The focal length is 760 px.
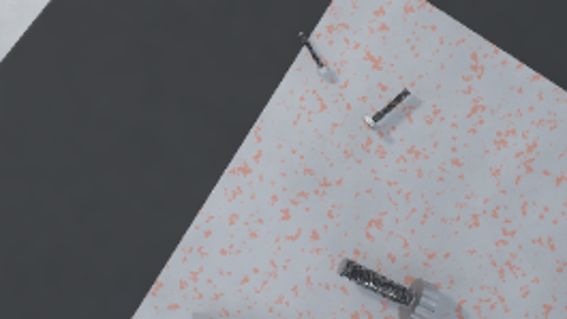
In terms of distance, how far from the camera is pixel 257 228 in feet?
1.283

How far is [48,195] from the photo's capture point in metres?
0.380

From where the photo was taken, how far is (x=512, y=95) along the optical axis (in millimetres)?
394

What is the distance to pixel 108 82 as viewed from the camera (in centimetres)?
37.5

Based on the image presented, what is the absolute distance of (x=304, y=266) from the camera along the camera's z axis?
0.396 meters
